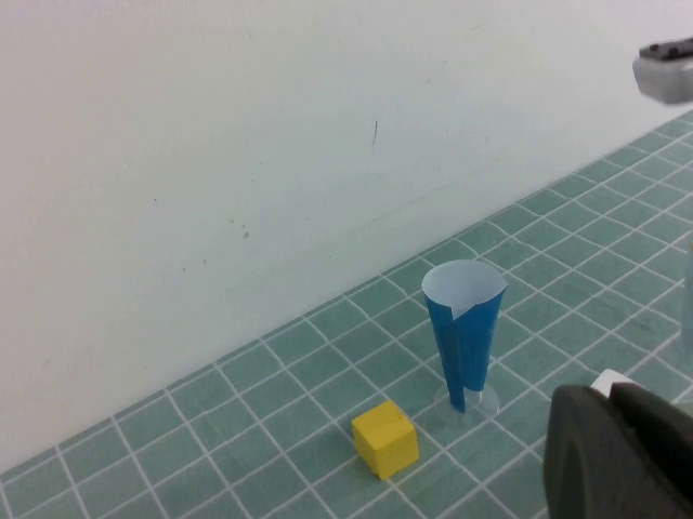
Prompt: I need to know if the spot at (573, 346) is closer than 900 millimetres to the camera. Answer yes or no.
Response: Yes

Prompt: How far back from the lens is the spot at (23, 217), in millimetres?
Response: Somewhere near 485 millimetres.

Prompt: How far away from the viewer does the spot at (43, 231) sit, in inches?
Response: Around 19.6 inches.

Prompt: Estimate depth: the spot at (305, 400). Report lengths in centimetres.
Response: Estimated at 58.6 centimetres.

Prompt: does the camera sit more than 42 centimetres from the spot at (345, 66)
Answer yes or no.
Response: Yes

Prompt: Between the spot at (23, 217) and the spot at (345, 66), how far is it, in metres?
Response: My estimate is 0.295 metres.

